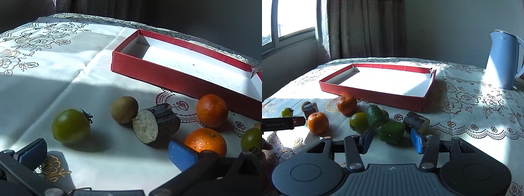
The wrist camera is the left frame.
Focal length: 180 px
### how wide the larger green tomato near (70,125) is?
0.034 m

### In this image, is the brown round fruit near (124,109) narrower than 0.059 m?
yes

